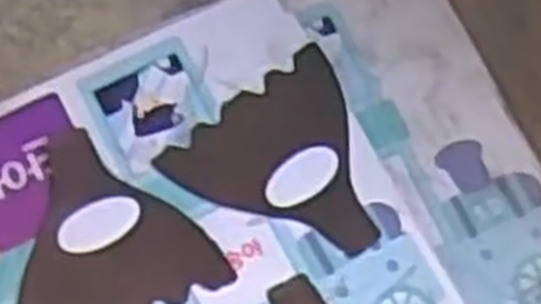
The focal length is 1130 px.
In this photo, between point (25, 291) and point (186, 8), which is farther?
point (186, 8)

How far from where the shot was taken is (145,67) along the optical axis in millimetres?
711

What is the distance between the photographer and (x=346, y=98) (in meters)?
0.699

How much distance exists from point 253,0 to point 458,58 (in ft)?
0.453

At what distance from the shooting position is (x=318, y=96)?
27.59 inches

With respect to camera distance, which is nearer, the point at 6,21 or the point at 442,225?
the point at 442,225

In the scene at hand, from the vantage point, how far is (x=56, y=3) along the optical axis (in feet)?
2.460

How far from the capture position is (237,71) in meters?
0.708

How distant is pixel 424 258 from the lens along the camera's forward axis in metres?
0.653

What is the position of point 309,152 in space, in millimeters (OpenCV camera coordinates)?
(24, 0, 683)

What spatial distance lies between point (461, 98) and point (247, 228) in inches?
6.21

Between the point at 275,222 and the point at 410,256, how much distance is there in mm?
82

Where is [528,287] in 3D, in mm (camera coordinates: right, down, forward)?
(148, 78, 640)

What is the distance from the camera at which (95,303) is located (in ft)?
2.141

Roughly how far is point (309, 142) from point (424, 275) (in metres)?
0.109

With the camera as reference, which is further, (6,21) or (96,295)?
(6,21)

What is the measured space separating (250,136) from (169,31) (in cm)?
9.2

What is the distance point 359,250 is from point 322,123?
87 millimetres

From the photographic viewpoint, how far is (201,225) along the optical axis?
66.6 cm

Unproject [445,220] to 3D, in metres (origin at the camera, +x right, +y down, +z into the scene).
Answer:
(0.104, 0.041, 0.665)

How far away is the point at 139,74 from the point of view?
0.709m
